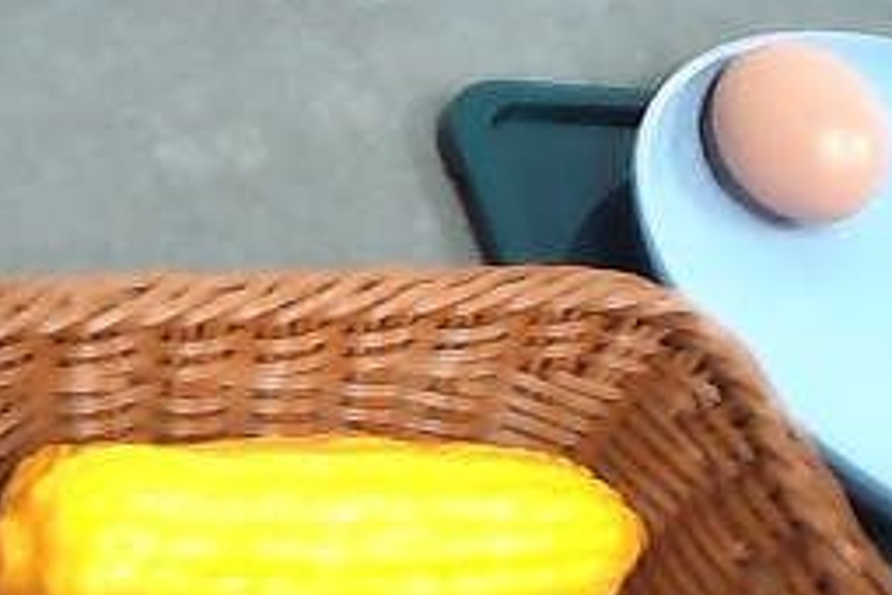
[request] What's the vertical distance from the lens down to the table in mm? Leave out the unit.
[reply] 294
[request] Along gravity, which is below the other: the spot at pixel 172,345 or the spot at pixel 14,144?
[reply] spot at pixel 14,144
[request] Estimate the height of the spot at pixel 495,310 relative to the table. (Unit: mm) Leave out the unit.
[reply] 62
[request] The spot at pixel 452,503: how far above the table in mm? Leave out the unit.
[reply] 57
